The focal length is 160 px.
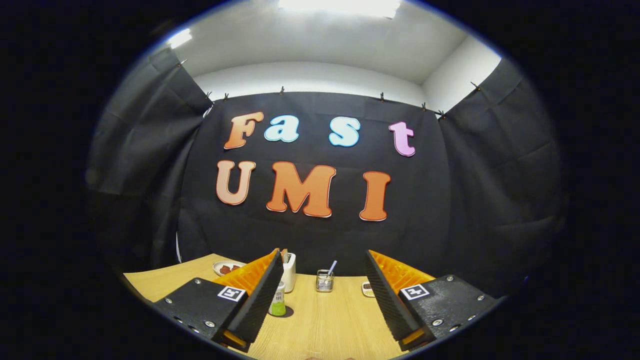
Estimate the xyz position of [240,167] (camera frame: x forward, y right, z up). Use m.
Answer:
(0.894, -0.501, 0.132)

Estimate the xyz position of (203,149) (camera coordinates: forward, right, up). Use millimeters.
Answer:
(961, -909, 321)

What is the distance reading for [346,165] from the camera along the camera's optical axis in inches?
34.04

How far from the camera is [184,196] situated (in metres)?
0.873

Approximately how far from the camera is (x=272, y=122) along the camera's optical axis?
983mm

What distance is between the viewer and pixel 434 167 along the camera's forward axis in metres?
0.843

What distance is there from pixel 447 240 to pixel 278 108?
4.912 feet

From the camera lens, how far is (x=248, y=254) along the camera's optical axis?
790mm

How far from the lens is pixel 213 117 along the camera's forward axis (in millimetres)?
1060

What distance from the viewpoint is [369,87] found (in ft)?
5.036

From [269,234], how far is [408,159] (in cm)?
93.1

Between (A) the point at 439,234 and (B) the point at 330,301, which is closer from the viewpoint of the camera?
(B) the point at 330,301

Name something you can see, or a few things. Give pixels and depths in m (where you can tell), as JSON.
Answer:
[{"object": "table", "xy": [320, 330]}, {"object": "bottle", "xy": [278, 301], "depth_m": 0.321}, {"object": "cup", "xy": [325, 281], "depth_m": 0.569}, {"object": "coaster", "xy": [368, 289]}]

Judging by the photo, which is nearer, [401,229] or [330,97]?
[401,229]

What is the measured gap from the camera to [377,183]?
0.836 m

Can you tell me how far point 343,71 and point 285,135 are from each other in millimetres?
1553

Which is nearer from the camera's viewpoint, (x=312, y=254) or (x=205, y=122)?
(x=312, y=254)

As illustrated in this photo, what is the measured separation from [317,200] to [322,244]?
0.258 metres
